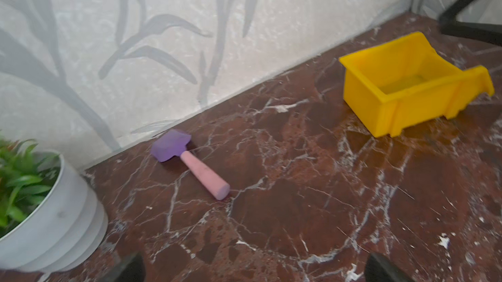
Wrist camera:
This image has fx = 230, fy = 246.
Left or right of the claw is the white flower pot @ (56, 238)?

left

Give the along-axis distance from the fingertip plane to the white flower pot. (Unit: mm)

127 mm

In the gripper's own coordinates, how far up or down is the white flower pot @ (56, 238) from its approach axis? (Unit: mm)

132 mm down

